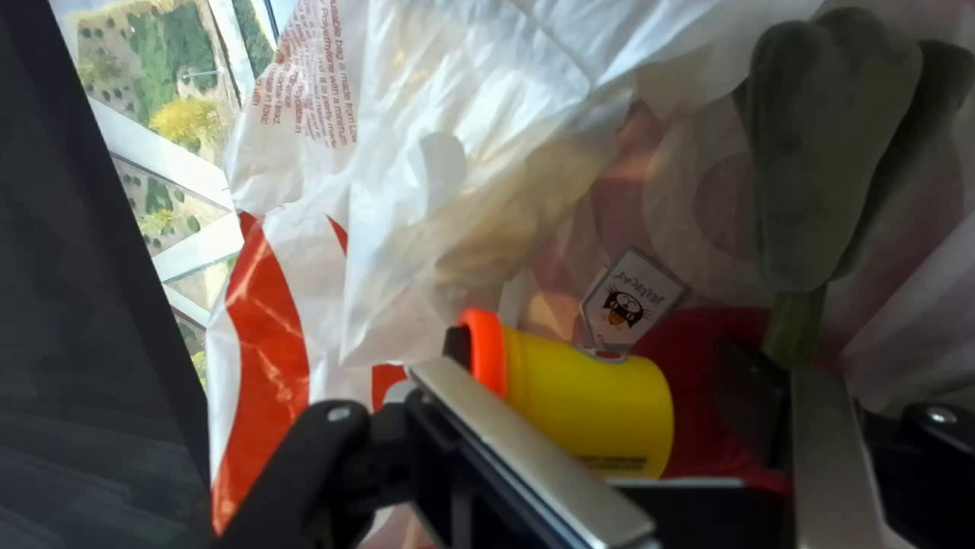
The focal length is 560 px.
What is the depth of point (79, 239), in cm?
80.6
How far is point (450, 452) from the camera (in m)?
0.10
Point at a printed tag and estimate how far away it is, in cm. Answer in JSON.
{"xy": [634, 294], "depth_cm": 25.8}
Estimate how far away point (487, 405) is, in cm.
10.8
